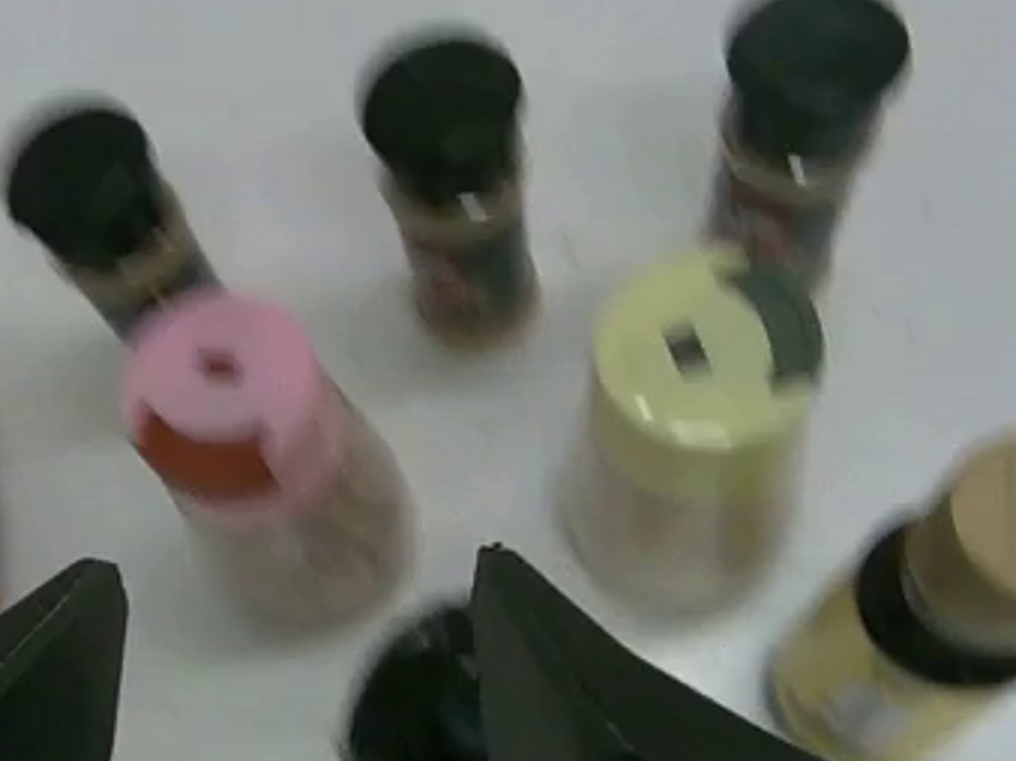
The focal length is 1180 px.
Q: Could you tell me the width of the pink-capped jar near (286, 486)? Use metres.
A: I'd estimate 0.047 metres.
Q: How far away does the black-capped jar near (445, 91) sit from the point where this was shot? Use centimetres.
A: About 28.7 centimetres from the camera.
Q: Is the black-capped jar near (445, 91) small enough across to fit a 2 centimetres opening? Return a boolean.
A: false
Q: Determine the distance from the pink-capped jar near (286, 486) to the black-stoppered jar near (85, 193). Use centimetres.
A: Estimated: 9.3 centimetres.
